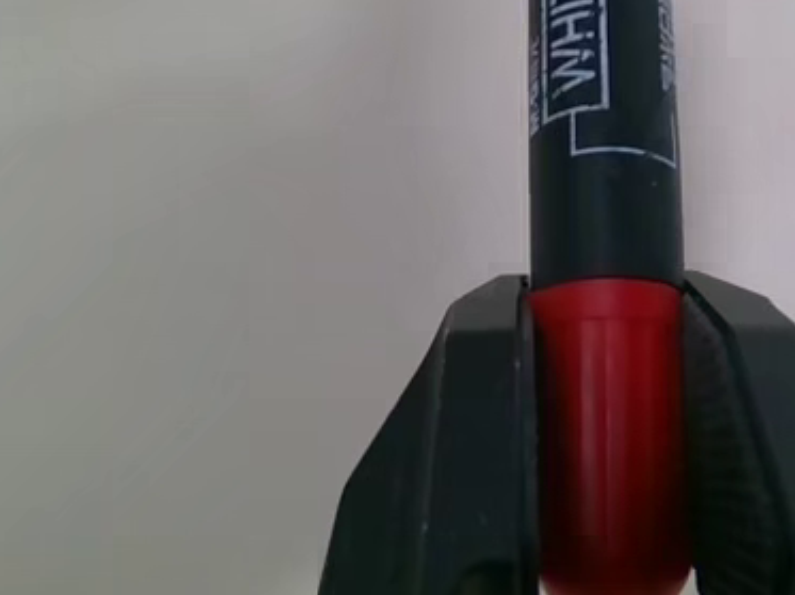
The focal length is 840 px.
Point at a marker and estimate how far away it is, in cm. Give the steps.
Position in the image: (599, 88)
Opposite edges: (531, 173), (676, 171)
Size in the image = √((676 - 531)² + (173 - 171)²) = 145 px
Real size ≈ 1.6 cm
Distance from the camera = focal length × real size / size in the image = 840 × 1.6 / 145 = 9.3 cm
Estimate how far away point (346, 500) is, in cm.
6.3
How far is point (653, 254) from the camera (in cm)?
8.6
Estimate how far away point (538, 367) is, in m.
0.08
